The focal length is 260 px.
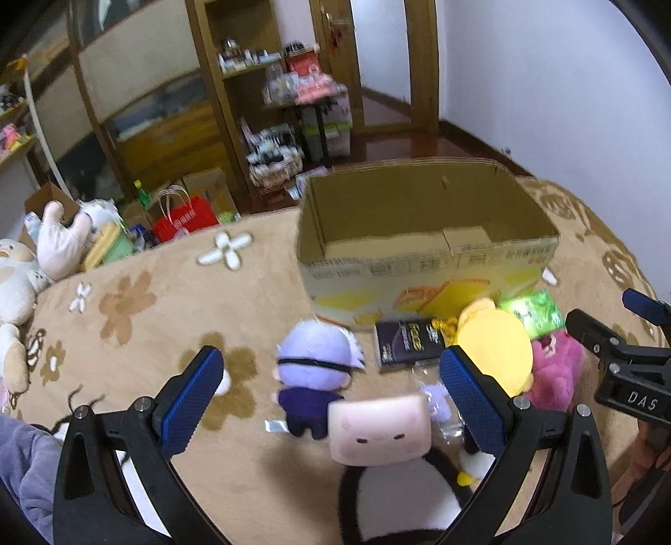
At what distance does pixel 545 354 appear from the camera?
179 mm

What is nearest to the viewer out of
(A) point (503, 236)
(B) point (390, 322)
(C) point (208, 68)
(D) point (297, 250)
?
(D) point (297, 250)

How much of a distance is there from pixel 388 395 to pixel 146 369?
297mm

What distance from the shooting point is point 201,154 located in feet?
3.709

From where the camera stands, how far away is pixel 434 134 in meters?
1.766

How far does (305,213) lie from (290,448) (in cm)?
22.5

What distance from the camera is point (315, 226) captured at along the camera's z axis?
0.971 ft

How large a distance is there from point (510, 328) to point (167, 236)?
38.34 inches

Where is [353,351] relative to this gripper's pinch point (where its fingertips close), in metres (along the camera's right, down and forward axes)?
(0.020, 0.036, 0.100)

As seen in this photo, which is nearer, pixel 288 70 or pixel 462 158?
pixel 288 70

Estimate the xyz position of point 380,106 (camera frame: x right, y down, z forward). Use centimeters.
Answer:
(38.0, -130.4, 168.3)

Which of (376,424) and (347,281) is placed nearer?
(376,424)

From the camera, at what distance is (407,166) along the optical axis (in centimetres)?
27.3

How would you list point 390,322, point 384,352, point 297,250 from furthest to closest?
point 390,322
point 384,352
point 297,250

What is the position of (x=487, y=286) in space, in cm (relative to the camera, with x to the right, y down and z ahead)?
(14.5, 1.1, 21.0)

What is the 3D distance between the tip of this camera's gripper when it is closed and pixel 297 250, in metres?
0.088

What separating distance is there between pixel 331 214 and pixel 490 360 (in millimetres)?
242

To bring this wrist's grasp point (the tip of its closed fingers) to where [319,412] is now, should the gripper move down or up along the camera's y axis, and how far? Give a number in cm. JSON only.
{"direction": "down", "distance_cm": 8.0}

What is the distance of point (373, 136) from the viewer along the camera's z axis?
1.789 metres

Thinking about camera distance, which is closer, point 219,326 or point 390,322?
point 390,322

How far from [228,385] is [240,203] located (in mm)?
1226

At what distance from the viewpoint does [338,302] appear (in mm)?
222

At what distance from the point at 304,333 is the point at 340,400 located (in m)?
0.069

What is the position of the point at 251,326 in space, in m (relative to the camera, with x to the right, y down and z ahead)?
(-0.093, 0.061, 0.287)

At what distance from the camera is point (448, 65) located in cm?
134.8

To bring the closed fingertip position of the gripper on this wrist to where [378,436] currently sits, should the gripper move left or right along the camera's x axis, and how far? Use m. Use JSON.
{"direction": "right", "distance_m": 0.032}

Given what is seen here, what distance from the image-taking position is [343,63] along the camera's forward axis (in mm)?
1336
